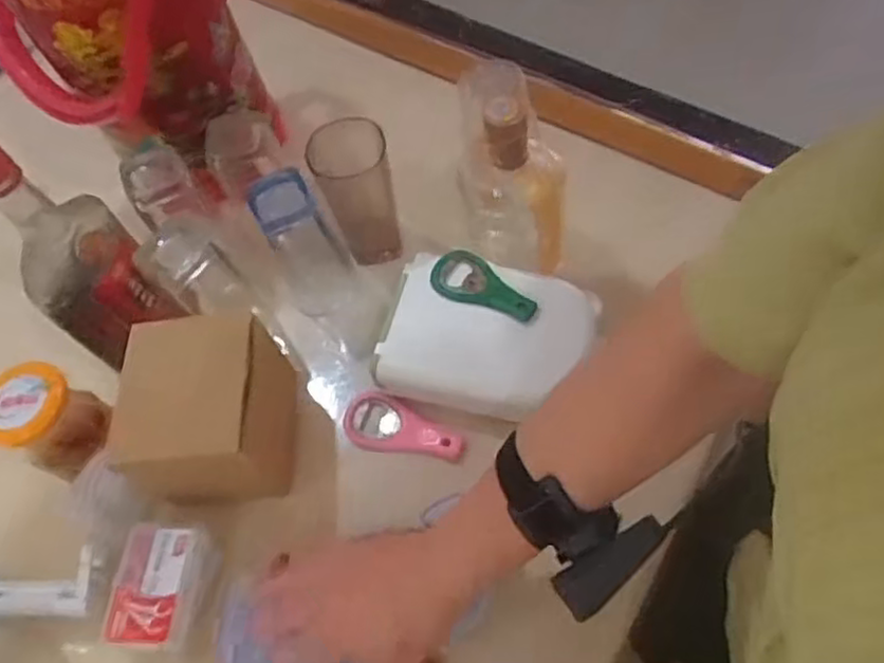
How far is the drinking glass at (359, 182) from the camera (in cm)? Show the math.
Edge pixels: (341, 117), (365, 265)
Real span across the view ≈ 13.2 cm
Span in pixels = sqrt((365 - 341)^2 + (265 - 117)^2) = 150 px
Focal length ≈ 710 px
Distance = focal length * real span / span in pixels = 710 * 13.2 / 150 = 62.5 cm
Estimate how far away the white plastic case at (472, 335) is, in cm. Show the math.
Edge pixels: (398, 295), (587, 351)
Real span across the view ≈ 16.4 cm
Span in pixels = sqrt((587 - 398)^2 + (351 - 295)^2) = 197 px
Distance = focal length * real span / span in pixels = 710 * 16.4 / 197 = 59.1 cm
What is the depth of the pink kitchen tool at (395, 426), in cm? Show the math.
Edge pixels: (341, 424), (464, 442)
Real span across the view ≈ 10.0 cm
Span in pixels = sqrt((464 - 341)^2 + (442 - 424)^2) = 124 px
Distance = focal length * real span / span in pixels = 710 * 10.0 / 124 = 57.3 cm
